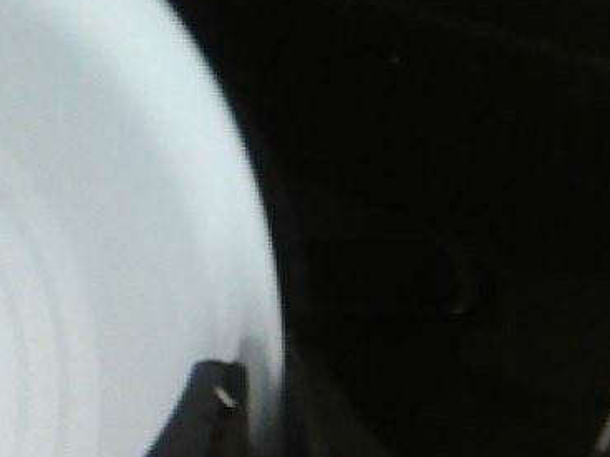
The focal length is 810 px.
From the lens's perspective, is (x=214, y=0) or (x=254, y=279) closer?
(x=254, y=279)

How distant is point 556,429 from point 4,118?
10.8 centimetres

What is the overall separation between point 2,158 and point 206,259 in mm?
45

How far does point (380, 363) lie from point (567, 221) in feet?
0.12

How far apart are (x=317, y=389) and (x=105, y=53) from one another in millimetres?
74

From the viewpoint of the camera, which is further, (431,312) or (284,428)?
(431,312)

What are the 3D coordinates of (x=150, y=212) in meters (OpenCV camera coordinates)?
(-0.026, -0.003, 0.136)

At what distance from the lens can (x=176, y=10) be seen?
5.70 inches

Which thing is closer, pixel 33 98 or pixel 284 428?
pixel 284 428

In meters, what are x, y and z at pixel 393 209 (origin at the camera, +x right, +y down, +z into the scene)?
(0.015, -0.003, 0.139)

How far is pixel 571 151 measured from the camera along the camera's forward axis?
138mm

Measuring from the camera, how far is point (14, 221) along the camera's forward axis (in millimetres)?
142

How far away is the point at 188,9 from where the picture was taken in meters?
0.14

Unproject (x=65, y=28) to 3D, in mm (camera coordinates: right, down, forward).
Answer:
(-43, -36, 143)

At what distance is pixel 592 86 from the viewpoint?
13.9 centimetres

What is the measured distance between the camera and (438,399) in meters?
0.14

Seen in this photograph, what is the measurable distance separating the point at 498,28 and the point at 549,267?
0.04m

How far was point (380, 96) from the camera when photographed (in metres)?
0.14

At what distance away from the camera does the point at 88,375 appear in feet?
0.44

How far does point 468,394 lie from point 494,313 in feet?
0.04

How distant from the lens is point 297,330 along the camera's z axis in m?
0.14
